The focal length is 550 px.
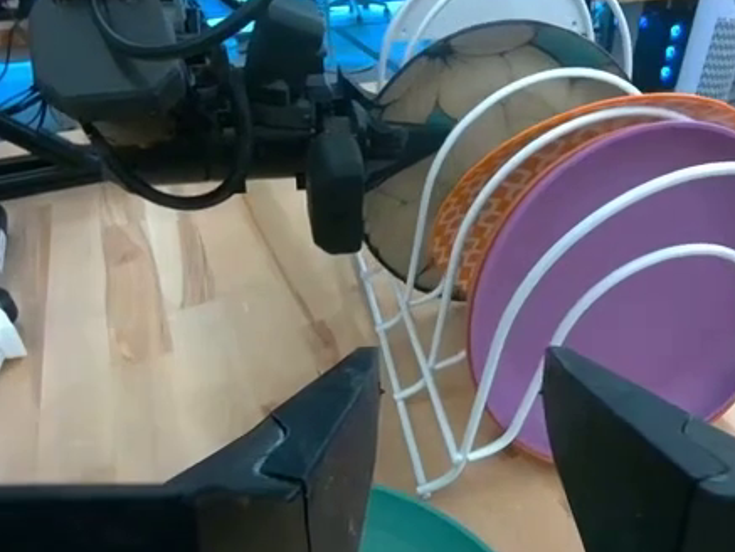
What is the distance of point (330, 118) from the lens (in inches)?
12.55

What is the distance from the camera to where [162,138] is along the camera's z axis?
303mm

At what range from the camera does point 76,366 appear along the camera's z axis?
16.45 inches

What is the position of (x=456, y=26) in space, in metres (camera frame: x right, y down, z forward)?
(0.069, -0.193, 0.417)

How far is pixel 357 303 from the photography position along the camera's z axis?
0.451 m

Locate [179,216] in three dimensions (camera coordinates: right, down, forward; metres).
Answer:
(-0.192, -0.062, 0.589)

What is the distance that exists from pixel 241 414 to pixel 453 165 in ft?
0.691

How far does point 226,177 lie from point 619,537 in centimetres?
29.8

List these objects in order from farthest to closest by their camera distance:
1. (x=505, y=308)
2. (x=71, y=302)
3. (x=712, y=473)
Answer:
1. (x=71, y=302)
2. (x=505, y=308)
3. (x=712, y=473)

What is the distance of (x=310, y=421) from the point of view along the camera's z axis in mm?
74

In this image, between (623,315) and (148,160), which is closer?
(623,315)

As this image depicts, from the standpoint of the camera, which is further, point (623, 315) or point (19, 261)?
point (19, 261)

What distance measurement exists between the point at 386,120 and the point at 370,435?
296 millimetres

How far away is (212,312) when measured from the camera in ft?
1.499

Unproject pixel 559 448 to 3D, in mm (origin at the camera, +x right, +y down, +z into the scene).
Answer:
(34, 31, 94)

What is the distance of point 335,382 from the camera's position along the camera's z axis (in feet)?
0.285

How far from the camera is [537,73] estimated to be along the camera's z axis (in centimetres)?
31.2

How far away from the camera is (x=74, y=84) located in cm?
24.3

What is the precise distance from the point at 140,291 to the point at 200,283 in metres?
0.049

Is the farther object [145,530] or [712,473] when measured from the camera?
[712,473]

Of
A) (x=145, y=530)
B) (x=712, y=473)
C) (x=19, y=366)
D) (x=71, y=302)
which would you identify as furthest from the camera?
(x=71, y=302)

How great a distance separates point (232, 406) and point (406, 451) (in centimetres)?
12.1

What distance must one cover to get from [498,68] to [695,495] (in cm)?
32.8
